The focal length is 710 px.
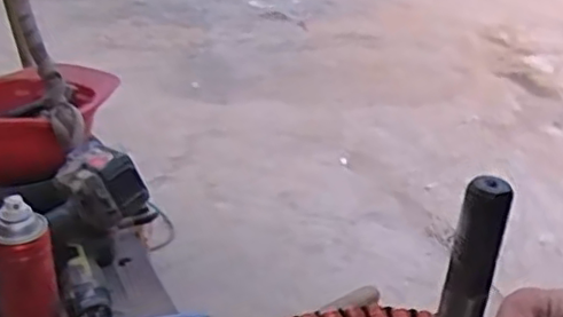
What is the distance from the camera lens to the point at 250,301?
7.054 feet

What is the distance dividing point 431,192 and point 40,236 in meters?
2.23

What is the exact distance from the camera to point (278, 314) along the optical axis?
2158 mm

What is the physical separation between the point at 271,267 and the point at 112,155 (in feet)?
4.88

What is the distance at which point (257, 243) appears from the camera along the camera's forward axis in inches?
97.45

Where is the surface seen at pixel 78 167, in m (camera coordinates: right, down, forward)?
(-0.256, 0.012, 0.889)

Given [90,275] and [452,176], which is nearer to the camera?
[90,275]

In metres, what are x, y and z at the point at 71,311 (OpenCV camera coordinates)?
(-0.238, 0.174, 0.792)

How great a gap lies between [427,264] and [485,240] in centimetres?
212.4

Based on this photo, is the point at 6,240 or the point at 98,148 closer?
the point at 6,240

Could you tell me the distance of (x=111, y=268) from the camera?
2.994 feet

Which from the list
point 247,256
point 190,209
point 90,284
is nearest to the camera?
point 90,284

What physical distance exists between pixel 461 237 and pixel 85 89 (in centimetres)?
96.6

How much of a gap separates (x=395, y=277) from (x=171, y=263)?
741mm

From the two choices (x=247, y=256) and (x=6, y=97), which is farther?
(x=247, y=256)

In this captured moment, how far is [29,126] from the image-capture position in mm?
926

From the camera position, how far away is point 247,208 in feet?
9.02

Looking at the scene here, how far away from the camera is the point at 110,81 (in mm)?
1062

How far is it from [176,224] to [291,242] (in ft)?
1.44

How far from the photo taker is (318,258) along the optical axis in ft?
7.88

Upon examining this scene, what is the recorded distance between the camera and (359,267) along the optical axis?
7.639ft

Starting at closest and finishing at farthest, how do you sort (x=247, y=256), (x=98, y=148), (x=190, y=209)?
(x=98, y=148)
(x=247, y=256)
(x=190, y=209)

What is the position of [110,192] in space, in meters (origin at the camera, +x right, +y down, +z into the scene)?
(-0.208, 0.042, 0.856)
